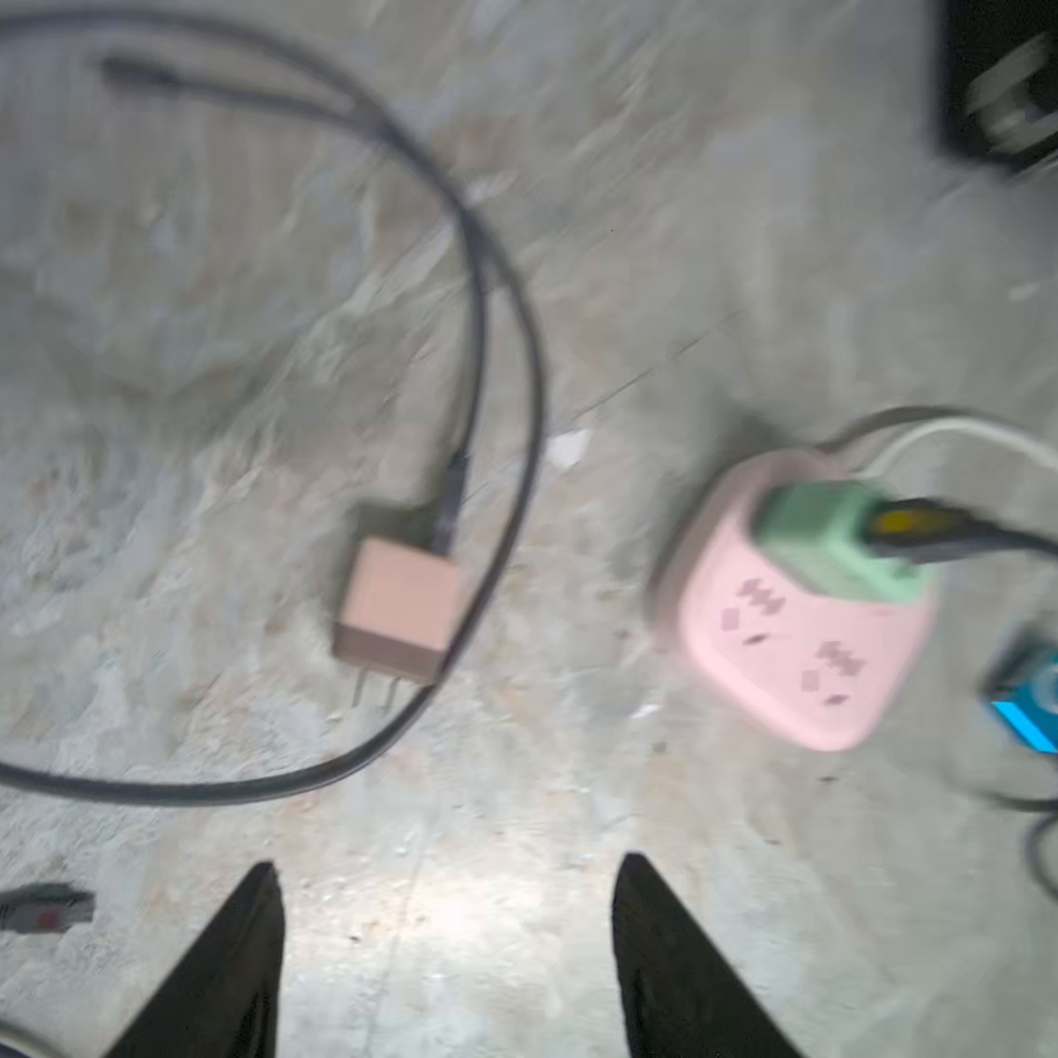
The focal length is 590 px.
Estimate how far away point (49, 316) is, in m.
0.231
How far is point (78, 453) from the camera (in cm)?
23.2
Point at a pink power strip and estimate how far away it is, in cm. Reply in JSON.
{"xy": [809, 659], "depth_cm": 23.7}
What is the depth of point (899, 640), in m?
0.243
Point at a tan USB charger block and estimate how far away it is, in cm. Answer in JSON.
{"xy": [404, 582], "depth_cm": 22.0}
